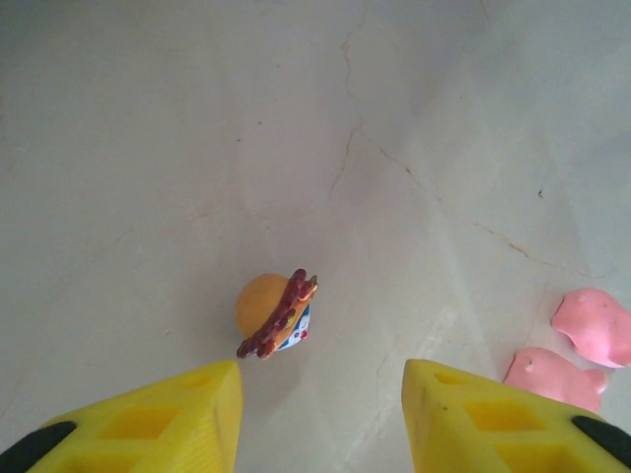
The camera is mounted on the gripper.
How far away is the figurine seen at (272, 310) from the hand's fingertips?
4.3 cm
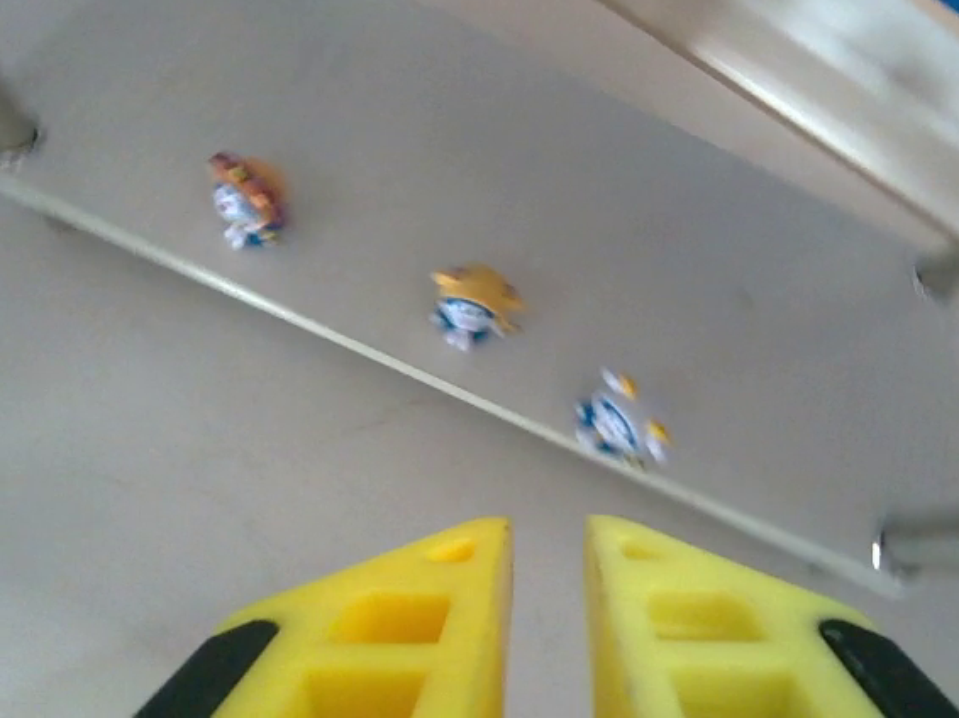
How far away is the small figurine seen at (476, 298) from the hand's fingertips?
19.2 cm
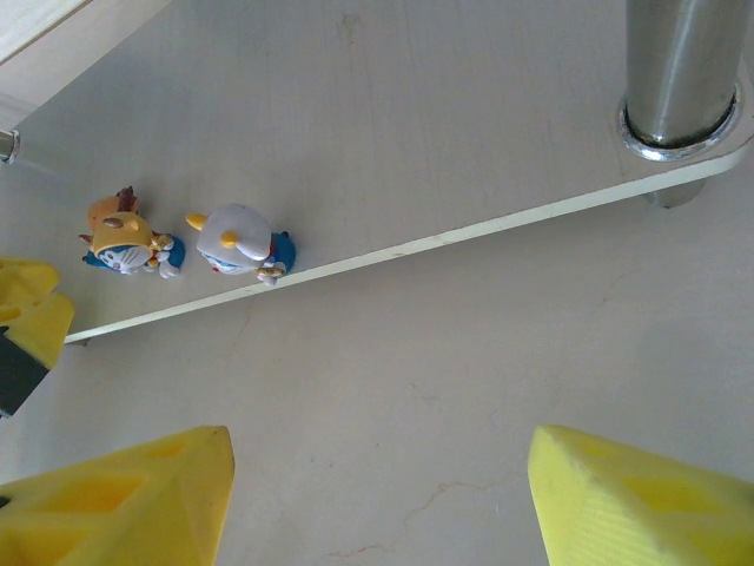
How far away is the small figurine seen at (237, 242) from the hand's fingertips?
10.7 cm
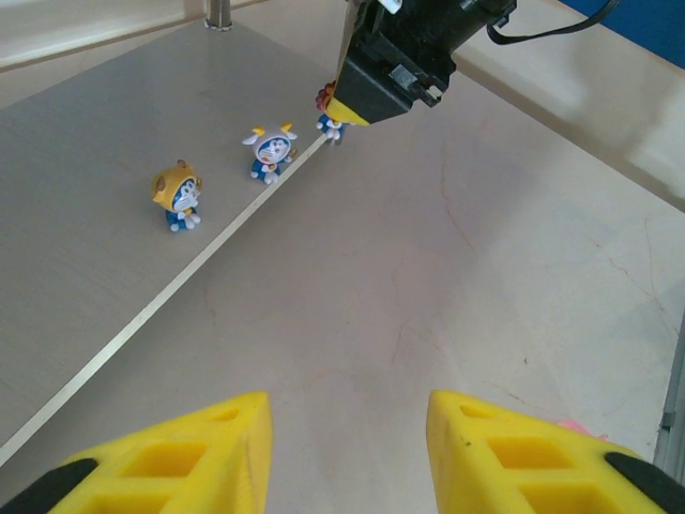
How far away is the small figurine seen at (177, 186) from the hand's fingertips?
21.8 cm
